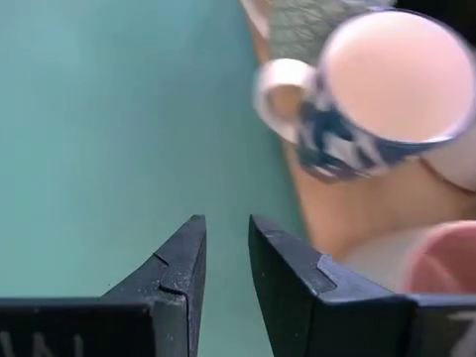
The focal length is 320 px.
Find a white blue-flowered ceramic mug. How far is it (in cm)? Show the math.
Location: (394, 85)
Edge pixels: (337, 27), (404, 161)
Apparent size = sqrt((404 - 337)^2 + (161 - 27)^2) = 150 px
Physical size ≈ 8.8 cm
Distance = focal length * physical size / apparent size = 320 * 8.8 / 150 = 18.8 cm
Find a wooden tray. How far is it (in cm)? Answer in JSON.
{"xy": [362, 208], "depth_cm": 26.8}
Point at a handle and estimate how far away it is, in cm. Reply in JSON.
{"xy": [283, 72], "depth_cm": 19.6}
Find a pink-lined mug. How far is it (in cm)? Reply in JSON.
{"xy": [455, 257], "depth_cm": 20.3}
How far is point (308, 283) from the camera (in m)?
0.064
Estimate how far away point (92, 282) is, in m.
0.296
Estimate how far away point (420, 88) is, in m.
0.184
